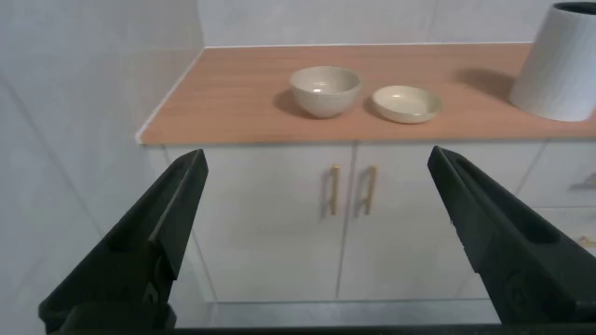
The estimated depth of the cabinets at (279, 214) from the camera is 28 in.
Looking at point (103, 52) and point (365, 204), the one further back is point (365, 204).
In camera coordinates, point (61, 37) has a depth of 15 in.
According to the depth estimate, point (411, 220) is 29 in from the camera.
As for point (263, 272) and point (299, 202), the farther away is point (263, 272).
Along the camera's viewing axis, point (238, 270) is 33 in out.
